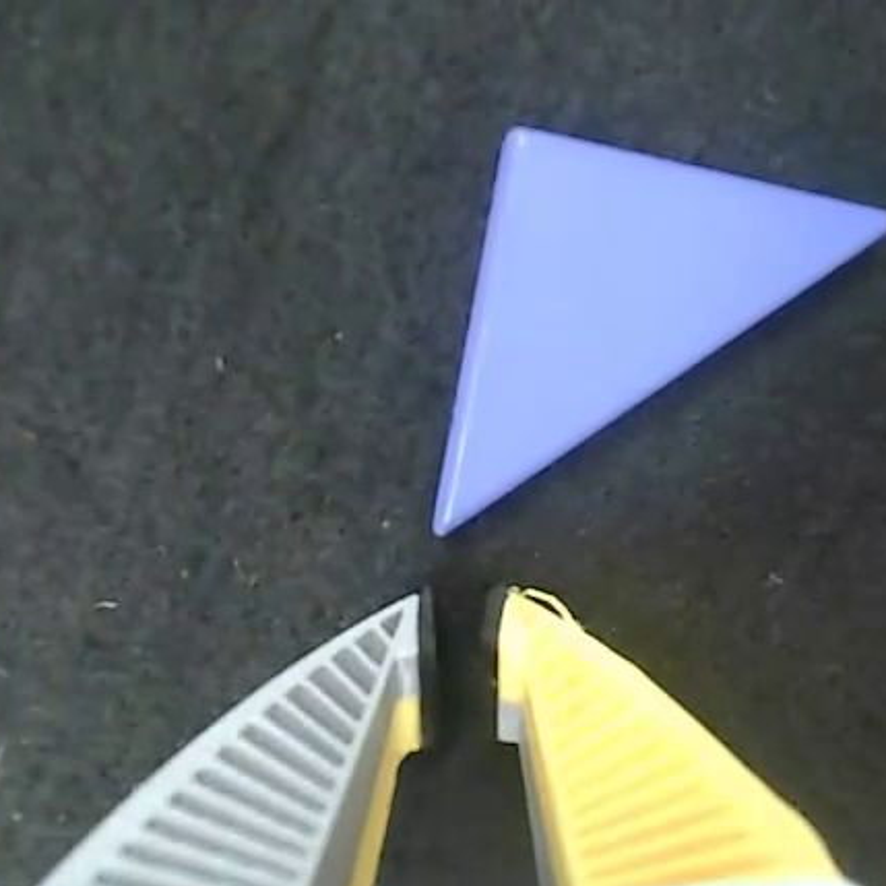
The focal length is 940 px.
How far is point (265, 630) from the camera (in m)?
0.12
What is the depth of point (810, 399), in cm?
12.3
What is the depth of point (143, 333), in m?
0.12
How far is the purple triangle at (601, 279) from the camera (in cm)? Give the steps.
Physical span ≈ 3.5 cm
Edges: (505, 138), (670, 380)
Span in the image = √((670 − 505)² + (380 − 138)²) = 293 px
Depth = focal length × physical span / span in the image = 940 × 3.5 / 293 = 11.2 cm
